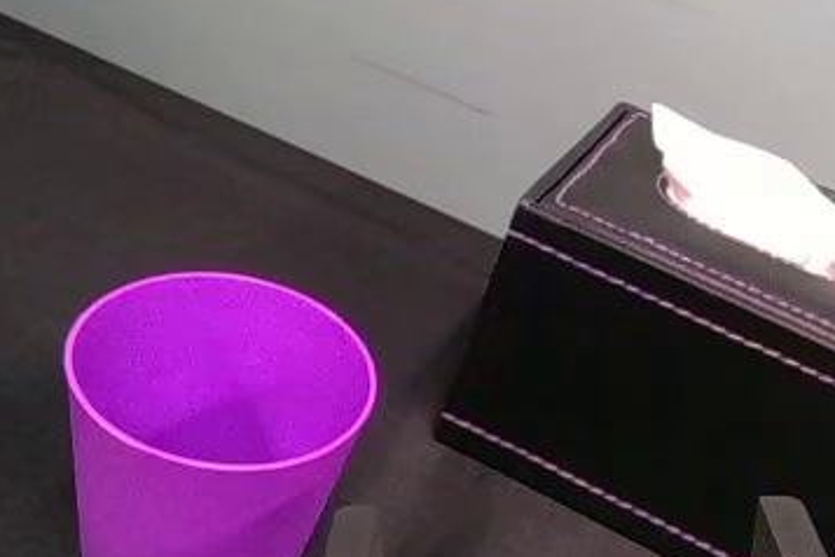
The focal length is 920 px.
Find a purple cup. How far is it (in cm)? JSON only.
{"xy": [223, 392], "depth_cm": 23.1}
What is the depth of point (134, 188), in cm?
38.8
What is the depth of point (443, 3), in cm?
68.2
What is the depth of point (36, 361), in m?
0.288
